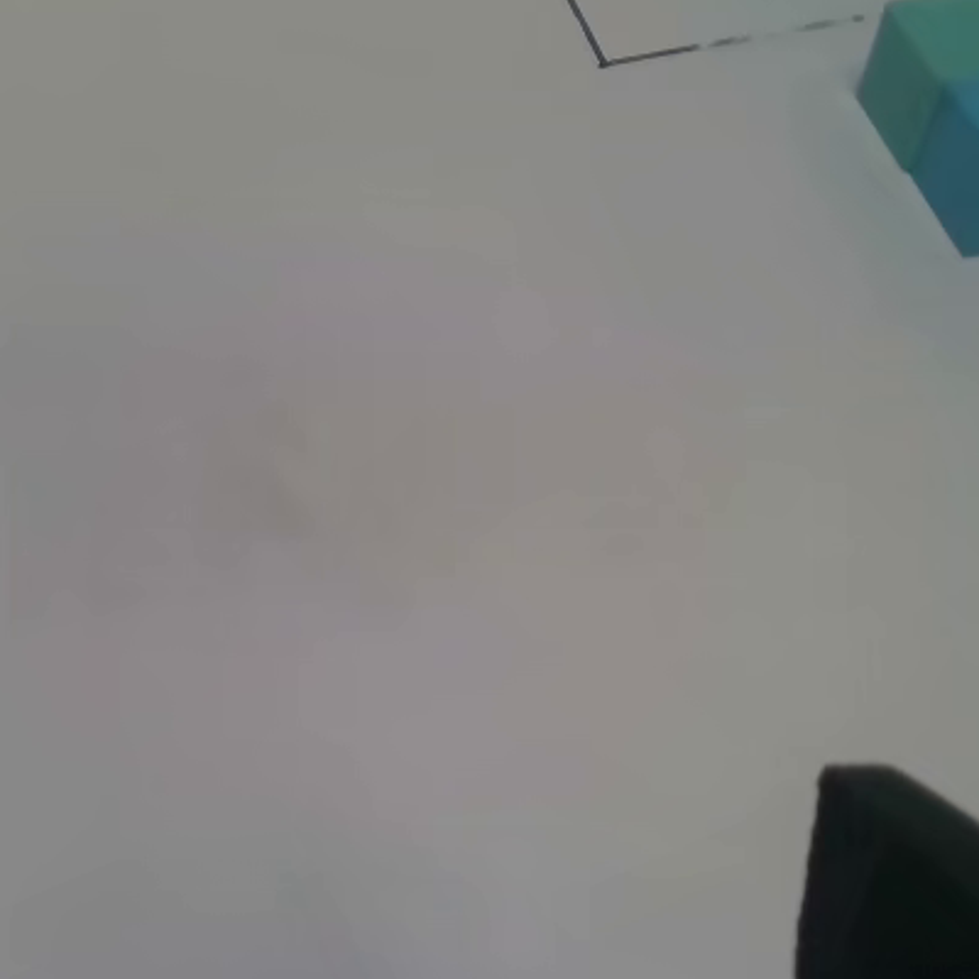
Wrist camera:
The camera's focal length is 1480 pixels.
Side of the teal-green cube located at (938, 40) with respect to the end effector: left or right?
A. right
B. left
A
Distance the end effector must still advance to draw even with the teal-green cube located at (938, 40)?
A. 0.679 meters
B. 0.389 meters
B
